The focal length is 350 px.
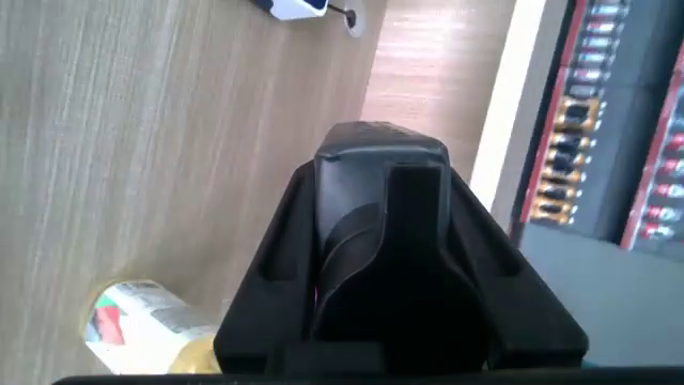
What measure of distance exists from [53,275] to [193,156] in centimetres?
15.3

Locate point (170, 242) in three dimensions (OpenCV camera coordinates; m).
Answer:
(-0.177, 0.052, 0.360)

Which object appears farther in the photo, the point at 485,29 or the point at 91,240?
the point at 485,29

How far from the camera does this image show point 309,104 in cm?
48.7

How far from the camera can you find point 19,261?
0.259 metres

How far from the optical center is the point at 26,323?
27.3 centimetres

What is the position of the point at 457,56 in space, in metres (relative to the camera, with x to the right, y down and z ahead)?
(0.171, -0.199, 0.511)

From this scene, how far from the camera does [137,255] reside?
333 mm

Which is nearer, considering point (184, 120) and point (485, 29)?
point (184, 120)

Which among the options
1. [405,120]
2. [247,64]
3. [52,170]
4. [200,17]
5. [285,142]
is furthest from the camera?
[405,120]

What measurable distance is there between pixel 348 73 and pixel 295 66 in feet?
0.412

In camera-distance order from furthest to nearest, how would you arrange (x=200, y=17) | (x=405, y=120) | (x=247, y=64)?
(x=405, y=120), (x=247, y=64), (x=200, y=17)

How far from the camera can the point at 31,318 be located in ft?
0.902

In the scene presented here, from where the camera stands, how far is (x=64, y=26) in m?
0.244

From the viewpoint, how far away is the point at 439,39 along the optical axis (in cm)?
52.5

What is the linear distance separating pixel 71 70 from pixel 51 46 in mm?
18

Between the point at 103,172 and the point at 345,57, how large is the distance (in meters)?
0.366

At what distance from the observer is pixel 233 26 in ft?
1.164

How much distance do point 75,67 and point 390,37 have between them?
448mm

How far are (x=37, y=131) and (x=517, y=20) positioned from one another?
15.66 inches

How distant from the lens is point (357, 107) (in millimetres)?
592

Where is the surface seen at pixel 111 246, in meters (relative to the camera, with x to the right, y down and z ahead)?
(-0.206, 0.049, 0.311)

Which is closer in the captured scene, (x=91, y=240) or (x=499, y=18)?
(x=91, y=240)
